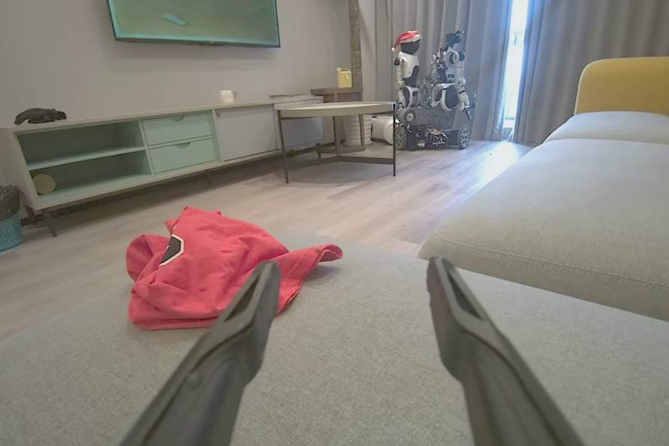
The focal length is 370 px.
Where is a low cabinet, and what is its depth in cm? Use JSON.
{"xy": [132, 145], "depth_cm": 195.5}
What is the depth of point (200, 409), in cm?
6.5
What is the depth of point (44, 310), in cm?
110.3
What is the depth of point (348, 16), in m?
3.406
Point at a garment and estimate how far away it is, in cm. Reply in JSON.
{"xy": [206, 265], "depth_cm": 36.7}
